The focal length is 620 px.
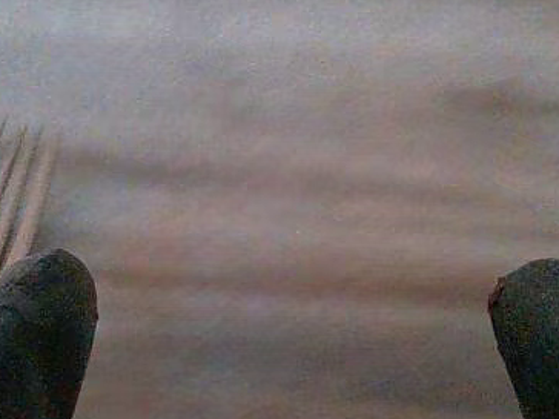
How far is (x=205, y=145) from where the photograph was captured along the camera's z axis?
16.0 cm

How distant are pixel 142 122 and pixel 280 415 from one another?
0.294 feet

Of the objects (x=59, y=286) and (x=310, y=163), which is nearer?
(x=59, y=286)

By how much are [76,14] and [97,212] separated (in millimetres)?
89

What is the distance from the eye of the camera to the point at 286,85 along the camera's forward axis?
178mm

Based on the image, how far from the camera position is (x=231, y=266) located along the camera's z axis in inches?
5.25

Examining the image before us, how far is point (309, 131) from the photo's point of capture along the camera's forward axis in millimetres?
165

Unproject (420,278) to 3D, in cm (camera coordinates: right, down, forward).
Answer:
(3.0, 1.5, 13.3)

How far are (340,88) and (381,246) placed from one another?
0.058 m

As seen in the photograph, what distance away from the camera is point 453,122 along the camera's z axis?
0.555 ft

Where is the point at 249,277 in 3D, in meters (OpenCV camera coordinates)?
(-0.007, 0.015, 0.132)

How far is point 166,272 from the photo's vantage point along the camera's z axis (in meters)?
0.131

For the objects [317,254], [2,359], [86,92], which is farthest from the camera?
[86,92]

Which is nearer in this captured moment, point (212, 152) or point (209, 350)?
point (209, 350)

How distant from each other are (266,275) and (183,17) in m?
0.105

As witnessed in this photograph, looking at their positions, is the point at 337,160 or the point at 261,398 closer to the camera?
the point at 261,398

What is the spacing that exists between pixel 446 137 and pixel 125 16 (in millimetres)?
109

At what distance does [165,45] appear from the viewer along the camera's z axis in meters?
0.189

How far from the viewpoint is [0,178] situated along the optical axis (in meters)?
0.147

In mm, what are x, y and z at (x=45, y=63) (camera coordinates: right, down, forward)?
(-70, -43, 181)

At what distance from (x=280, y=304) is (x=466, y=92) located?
9.0cm

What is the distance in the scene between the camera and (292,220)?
0.143 m

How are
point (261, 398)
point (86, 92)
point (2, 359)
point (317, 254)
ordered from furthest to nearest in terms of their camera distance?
point (86, 92) > point (317, 254) > point (261, 398) > point (2, 359)
